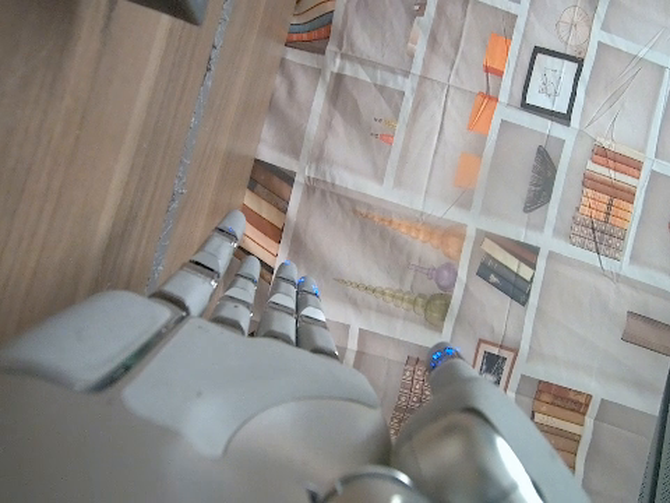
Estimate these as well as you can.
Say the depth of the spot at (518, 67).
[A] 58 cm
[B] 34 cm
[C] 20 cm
A
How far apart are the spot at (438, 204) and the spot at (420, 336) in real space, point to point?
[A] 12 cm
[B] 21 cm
B
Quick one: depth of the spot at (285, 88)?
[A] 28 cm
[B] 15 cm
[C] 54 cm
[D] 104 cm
C
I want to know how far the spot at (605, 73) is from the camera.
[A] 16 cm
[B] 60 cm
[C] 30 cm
B
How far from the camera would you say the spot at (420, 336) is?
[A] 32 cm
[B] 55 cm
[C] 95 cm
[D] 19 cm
B
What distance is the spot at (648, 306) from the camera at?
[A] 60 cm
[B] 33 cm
A
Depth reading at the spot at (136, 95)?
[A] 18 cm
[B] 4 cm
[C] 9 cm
A
